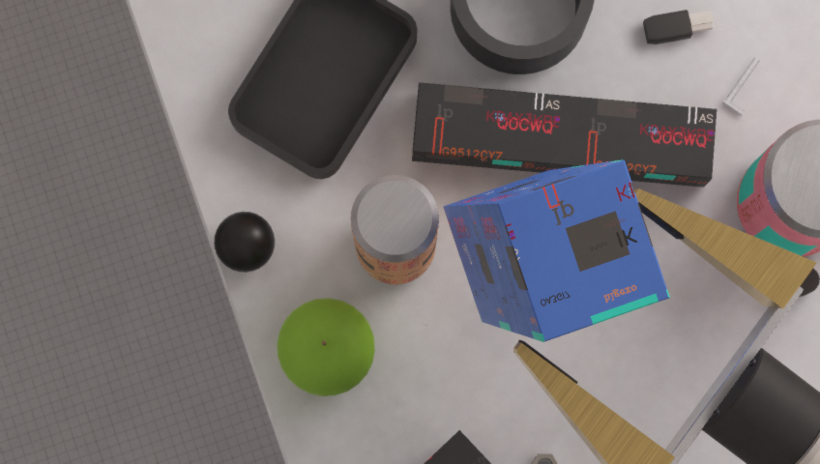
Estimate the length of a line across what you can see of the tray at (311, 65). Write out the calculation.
True size: about 8.5 cm
Edges: (269, 39), (378, 107)
Size in pixels = sqrt((378 - 269)^2 + (107 - 39)^2) = 128 px
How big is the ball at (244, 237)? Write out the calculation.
True size: about 3.9 cm
Edges: (244, 212), (244, 272)
Size in pixels = 272 - 212 = 60 px
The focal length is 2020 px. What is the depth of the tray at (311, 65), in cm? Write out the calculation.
Distance from the camera = focal length * true size / size in pixels = 2020 * 8.5 / 128 = 134.1 cm
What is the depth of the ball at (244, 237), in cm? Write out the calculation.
Distance from the camera = focal length * true size / size in pixels = 2020 * 3.9 / 60 = 131.3 cm
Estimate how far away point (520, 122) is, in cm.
131.7
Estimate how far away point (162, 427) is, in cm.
219.5
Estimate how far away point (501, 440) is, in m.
1.327
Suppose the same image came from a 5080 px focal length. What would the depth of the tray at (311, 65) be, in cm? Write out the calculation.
Distance from the camera = focal length * true size / size in pixels = 5080 * 8.5 / 128 = 337.3 cm
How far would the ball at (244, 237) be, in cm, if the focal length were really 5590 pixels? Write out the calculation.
Distance from the camera = focal length * true size / size in pixels = 5590 * 3.9 / 60 = 363.4 cm
